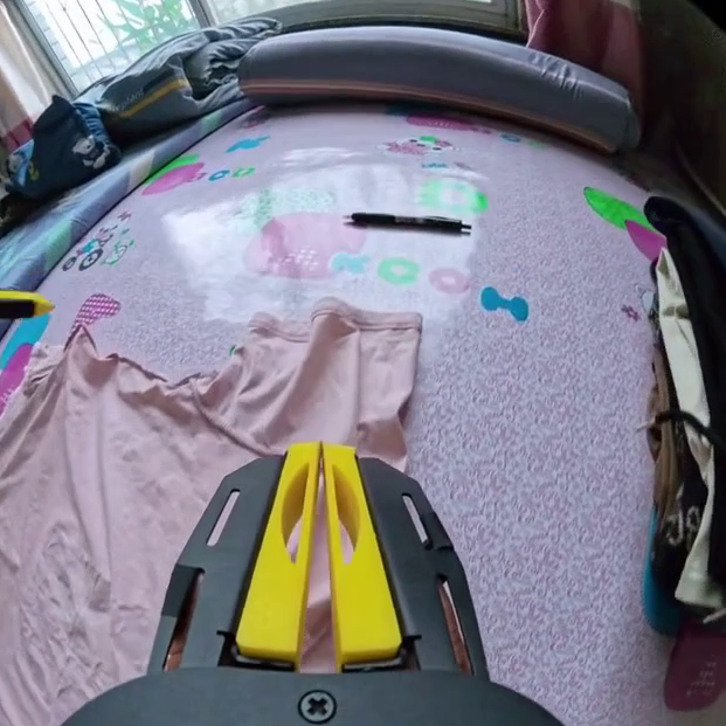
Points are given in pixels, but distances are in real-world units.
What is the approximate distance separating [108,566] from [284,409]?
274 millimetres

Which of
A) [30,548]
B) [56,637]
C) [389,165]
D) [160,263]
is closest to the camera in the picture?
[56,637]

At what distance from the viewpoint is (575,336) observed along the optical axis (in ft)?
1.299

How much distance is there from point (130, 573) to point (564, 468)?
0.481m

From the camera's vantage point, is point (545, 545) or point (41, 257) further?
point (41, 257)

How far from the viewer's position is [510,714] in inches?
1.23

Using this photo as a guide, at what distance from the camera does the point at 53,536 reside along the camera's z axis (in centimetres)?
25.4

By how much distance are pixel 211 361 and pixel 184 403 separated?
0.070 meters

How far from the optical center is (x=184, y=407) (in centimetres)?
33.9

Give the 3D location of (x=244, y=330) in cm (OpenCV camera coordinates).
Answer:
(-15.2, -4.7, 41.7)

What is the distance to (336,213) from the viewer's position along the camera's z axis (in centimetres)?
56.0

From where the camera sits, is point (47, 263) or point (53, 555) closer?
point (53, 555)

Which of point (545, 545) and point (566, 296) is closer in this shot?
point (545, 545)

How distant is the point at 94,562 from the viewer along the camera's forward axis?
23.9cm

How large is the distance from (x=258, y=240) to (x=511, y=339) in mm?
416

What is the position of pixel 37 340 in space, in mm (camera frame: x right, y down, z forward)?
(-657, -97, 474)

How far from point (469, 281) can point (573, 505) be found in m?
0.306

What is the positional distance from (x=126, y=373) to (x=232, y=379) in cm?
17.8

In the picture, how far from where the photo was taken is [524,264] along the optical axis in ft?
1.544

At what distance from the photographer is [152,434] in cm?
33.2

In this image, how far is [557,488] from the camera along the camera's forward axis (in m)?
0.289

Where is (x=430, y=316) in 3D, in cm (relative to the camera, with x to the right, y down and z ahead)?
(8.4, -6.0, 41.3)

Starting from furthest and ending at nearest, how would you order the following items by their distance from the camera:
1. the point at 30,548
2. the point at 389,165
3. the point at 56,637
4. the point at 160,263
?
the point at 389,165 → the point at 160,263 → the point at 30,548 → the point at 56,637
